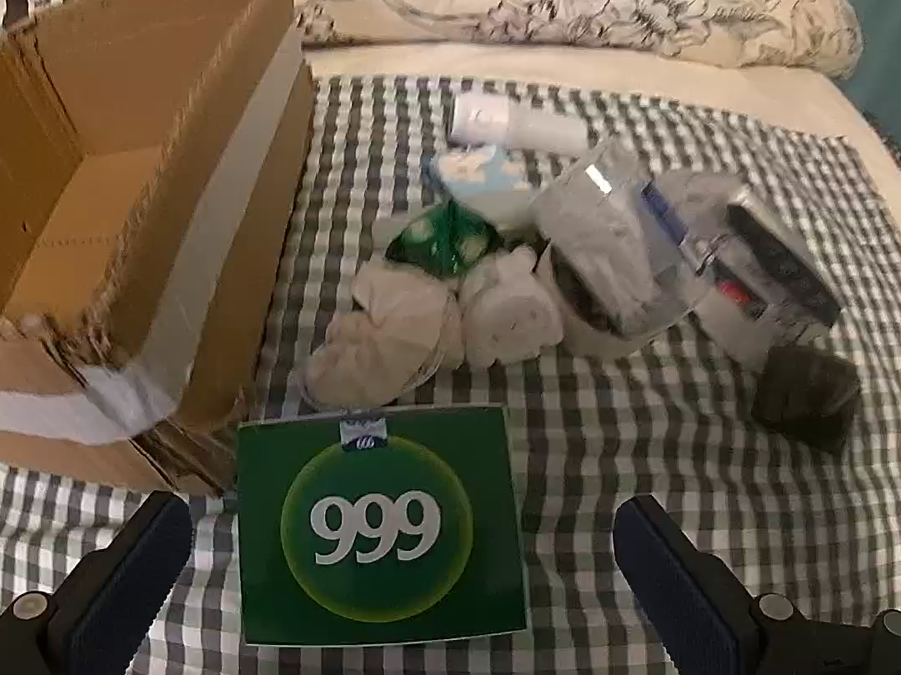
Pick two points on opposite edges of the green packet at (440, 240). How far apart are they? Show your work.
Real size ≈ 3.8 cm
Edge pixels: (421, 212), (463, 275)
Size in the image = sqrt((463 - 421)^2 + (275 - 212)^2) = 76 px
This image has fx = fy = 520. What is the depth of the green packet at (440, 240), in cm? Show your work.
Depth = focal length * real size / size in the image = 520 * 3.8 / 76 = 26.0 cm
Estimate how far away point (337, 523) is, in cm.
15.1
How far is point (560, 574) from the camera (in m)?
0.214
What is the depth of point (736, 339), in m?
0.262
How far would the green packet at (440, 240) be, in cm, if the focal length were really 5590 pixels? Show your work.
Depth = focal length * real size / size in the image = 5590 * 3.8 / 76 = 279.5 cm
